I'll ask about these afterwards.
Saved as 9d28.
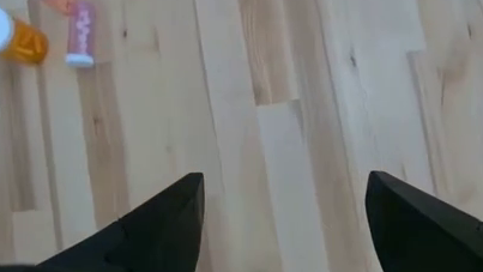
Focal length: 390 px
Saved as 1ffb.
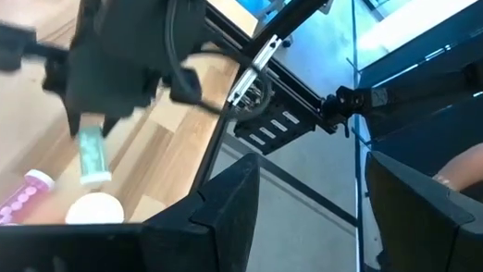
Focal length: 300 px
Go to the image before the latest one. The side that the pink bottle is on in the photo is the left.
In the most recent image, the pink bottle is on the left.
